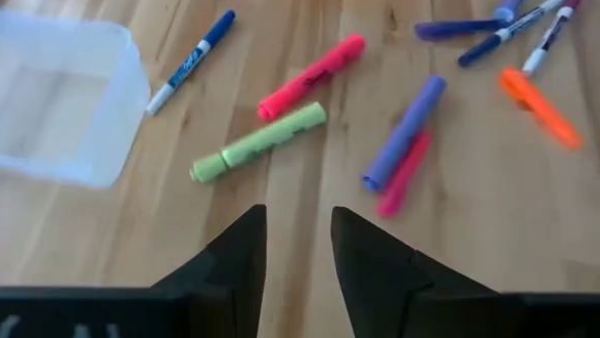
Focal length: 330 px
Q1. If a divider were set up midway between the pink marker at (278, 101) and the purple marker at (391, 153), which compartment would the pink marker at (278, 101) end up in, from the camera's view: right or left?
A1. Left.

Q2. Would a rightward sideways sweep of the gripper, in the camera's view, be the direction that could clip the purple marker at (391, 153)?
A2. Yes.

